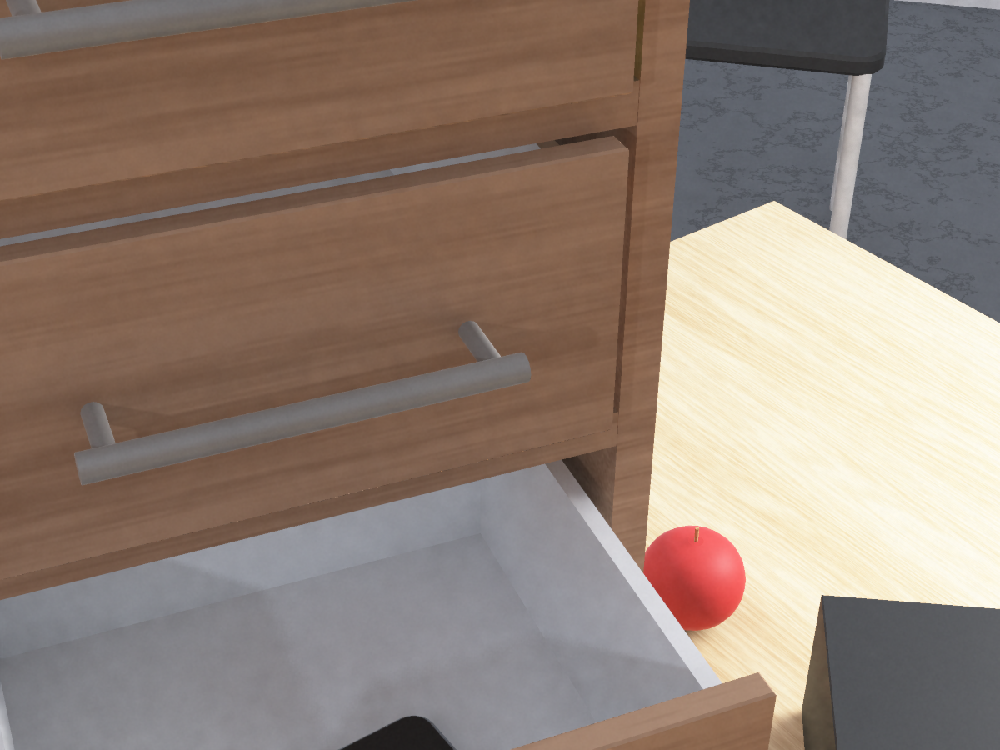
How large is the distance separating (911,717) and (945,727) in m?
0.017

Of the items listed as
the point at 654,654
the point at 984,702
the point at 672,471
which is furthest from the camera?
the point at 672,471

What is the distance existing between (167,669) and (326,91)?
33.1 centimetres

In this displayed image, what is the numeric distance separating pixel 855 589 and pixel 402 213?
581mm

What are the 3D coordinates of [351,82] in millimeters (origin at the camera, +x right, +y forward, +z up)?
(-48, 500, 94)

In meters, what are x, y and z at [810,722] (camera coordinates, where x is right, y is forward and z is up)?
(0.177, 0.881, -0.197)

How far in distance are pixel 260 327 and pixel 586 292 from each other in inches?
4.96

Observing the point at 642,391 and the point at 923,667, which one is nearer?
the point at 642,391

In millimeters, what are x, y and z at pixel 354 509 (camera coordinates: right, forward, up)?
(-58, 614, -53)

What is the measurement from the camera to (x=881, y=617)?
0.855m

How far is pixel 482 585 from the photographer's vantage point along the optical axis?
2.513ft

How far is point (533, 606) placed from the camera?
0.741m

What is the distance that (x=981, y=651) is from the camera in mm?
835

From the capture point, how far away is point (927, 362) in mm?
1229

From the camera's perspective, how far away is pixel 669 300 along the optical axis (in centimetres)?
130.3

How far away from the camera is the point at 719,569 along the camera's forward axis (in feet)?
3.104

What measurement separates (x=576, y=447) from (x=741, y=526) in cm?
44.8

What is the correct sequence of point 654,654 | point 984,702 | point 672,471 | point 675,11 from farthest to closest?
1. point 672,471
2. point 984,702
3. point 654,654
4. point 675,11

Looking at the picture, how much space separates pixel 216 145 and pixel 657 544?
1.771 ft

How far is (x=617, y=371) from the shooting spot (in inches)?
24.94

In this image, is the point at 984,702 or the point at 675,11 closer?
the point at 675,11

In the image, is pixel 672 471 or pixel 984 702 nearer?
pixel 984 702

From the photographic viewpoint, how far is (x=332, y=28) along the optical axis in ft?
1.599
